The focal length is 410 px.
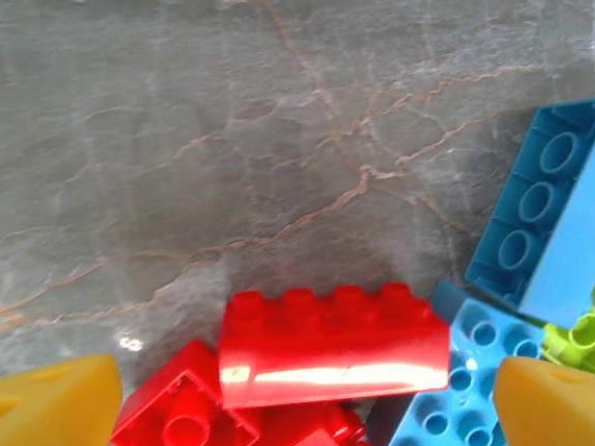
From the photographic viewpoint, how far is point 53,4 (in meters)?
0.116

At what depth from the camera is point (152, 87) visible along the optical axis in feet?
0.403

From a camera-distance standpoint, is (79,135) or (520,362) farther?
(79,135)

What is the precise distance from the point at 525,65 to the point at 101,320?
16.2cm

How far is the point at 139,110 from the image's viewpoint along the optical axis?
0.405 feet

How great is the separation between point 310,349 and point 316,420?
0.024 m

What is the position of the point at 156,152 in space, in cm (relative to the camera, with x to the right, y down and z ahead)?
(-4.3, -2.2, 12.6)

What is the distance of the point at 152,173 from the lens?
127mm

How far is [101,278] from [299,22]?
0.332 ft

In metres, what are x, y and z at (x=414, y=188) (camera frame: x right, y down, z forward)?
(0.039, -0.012, 0.136)

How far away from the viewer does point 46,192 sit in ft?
0.409

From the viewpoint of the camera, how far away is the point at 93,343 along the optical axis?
13.4 cm

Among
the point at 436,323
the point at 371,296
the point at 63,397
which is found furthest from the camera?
the point at 371,296

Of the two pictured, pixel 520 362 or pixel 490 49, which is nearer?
pixel 520 362

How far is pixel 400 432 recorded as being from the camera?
13.0 centimetres

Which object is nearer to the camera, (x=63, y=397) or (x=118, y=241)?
(x=63, y=397)

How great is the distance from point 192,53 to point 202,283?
2.82 inches

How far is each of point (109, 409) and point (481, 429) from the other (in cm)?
11.1

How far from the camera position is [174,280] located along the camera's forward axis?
13.4cm

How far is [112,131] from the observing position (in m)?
0.124

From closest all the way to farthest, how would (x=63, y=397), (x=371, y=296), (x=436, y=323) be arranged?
(x=63, y=397) → (x=436, y=323) → (x=371, y=296)

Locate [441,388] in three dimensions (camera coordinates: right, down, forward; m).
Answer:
(0.040, 0.046, 0.113)
